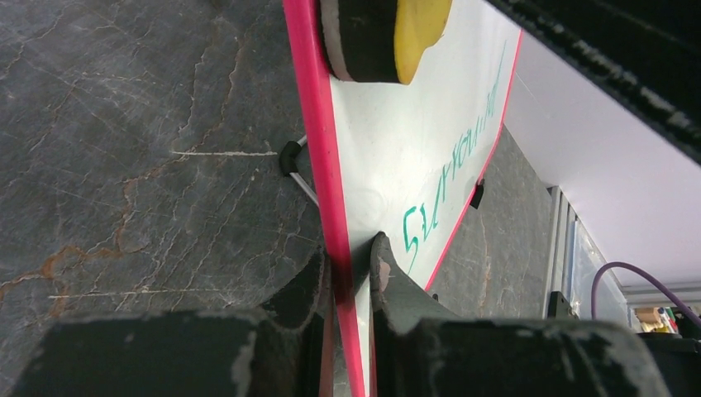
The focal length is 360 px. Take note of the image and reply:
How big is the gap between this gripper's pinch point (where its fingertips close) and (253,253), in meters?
0.09

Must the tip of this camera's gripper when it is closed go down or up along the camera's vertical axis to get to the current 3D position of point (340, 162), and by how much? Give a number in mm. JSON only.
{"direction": "up", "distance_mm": 29}

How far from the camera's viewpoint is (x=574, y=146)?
555 mm

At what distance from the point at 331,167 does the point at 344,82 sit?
22mm

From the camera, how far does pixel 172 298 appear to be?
0.18m

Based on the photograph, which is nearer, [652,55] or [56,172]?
[652,55]

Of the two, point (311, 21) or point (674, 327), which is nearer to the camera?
point (311, 21)

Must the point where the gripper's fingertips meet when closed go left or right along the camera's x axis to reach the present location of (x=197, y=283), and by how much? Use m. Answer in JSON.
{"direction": "left", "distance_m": 0.084}

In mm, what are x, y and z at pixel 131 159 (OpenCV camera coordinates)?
(-119, -21, 188)

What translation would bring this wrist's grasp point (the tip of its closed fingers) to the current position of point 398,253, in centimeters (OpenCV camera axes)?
(2.2, 0.7, 2.0)

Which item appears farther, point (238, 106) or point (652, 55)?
point (238, 106)

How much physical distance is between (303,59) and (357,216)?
56 mm

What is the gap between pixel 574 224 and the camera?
2.033 feet

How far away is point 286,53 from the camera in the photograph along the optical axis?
0.919 feet

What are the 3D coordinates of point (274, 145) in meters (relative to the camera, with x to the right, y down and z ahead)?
(-0.057, -0.038, 0.250)

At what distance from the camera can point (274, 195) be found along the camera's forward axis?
24.0cm

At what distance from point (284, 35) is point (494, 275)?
1.065 ft

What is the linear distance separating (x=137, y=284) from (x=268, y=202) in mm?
88

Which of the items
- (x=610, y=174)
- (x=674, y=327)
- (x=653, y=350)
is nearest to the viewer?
(x=653, y=350)

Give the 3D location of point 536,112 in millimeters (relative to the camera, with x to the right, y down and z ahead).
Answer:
(275, -134, 543)

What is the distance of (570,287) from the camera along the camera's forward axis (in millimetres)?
532

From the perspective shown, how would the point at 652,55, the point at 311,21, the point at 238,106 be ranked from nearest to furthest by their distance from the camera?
the point at 652,55 → the point at 311,21 → the point at 238,106

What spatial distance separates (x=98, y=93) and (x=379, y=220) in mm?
165

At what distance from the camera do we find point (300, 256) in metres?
0.24

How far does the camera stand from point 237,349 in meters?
0.04

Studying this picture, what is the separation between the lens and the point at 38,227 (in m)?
0.16
